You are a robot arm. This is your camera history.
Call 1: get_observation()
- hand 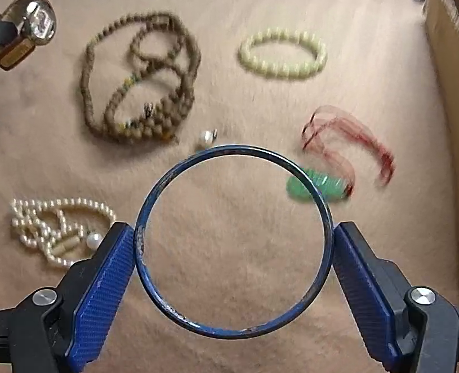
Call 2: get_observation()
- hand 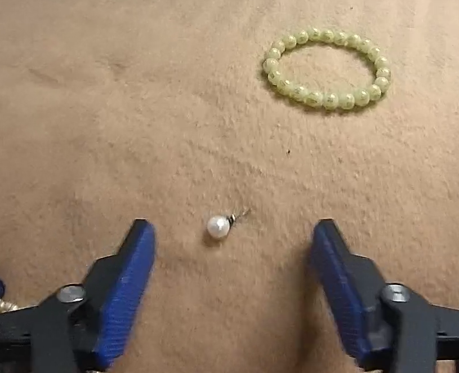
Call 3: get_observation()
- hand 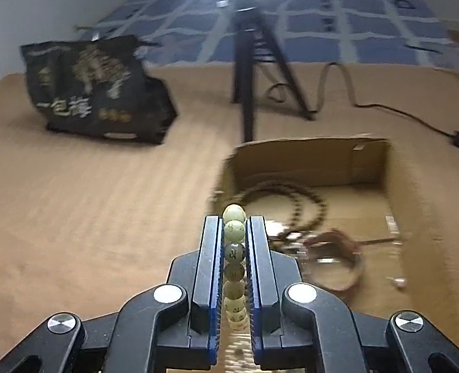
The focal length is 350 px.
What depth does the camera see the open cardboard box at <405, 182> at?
About 290 millimetres.

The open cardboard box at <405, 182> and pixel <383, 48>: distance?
About 430 millimetres apart.

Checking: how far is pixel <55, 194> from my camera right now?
It's roughly 409 millimetres from the lens.

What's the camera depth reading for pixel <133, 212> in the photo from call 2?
I'd estimate 144 millimetres.

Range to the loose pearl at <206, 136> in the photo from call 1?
Maybe 198 millimetres.

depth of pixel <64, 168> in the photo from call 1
It's roughly 201 millimetres from the lens.

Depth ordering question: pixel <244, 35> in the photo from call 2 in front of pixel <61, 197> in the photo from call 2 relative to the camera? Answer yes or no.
no

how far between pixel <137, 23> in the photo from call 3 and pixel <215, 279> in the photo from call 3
Straight line: 930 millimetres.

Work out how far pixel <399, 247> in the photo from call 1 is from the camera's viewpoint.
Around 159 millimetres.

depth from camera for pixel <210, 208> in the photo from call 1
Roughly 180 millimetres.

